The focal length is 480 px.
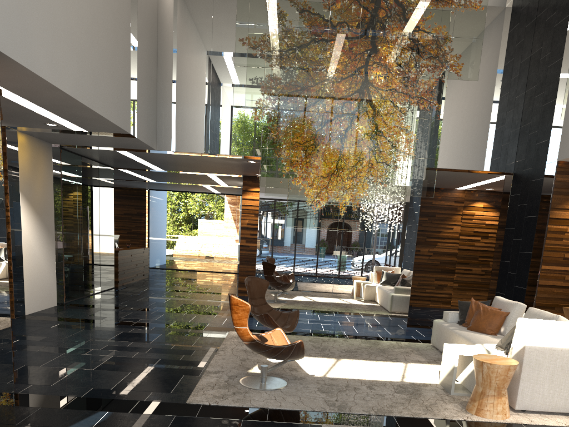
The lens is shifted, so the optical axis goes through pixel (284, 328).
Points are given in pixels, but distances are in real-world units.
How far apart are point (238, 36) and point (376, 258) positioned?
13.4 feet

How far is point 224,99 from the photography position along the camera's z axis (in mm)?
8039

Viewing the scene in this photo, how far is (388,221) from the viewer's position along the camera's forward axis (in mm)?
8398

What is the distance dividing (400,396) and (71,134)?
20.1 feet

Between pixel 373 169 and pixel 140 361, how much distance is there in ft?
14.9

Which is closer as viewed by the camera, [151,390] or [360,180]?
[151,390]

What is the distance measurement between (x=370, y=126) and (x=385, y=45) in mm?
1130

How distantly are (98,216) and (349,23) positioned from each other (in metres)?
6.36

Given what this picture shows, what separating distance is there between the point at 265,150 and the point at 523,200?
14.0ft

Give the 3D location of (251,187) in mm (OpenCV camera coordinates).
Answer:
(-755, -3288, 11133)

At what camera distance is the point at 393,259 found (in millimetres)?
8526

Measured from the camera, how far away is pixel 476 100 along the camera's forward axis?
26.3 feet

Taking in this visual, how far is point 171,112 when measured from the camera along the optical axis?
808 centimetres

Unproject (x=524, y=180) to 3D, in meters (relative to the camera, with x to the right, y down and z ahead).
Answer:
(3.92, -2.41, 7.81)

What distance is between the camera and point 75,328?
699 centimetres

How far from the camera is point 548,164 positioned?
713cm

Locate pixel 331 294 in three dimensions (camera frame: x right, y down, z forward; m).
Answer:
(0.85, -0.61, 8.66)

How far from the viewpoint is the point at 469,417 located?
14.2 ft

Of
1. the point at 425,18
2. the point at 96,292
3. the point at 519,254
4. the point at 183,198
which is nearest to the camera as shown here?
the point at 425,18

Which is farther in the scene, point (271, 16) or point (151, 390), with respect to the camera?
point (271, 16)

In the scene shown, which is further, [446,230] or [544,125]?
[446,230]

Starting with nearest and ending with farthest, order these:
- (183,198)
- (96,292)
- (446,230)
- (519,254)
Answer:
(519,254), (96,292), (446,230), (183,198)

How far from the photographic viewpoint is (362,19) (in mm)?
6956
